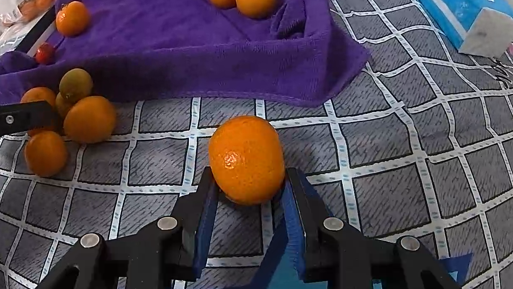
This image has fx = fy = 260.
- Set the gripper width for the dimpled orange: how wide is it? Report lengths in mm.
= 30
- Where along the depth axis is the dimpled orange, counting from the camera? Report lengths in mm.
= 97
